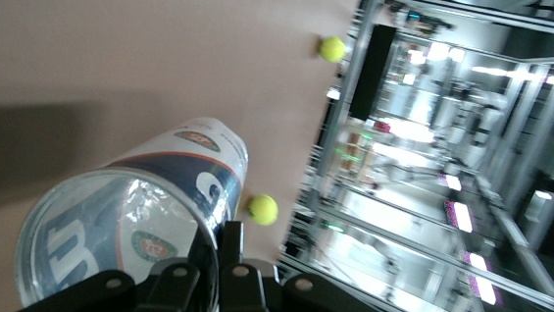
The width across the ball at pixel (263, 207) works out to 6.7 cm.
The distance separating the ball at pixel (263, 207) and the can at pixel (158, 203) is roughly 66.7 cm.
The camera sees the ball at pixel (263, 207) at a depth of 86.1 cm.
The photo places the can at pixel (158, 203) at a depth of 22.0 cm.
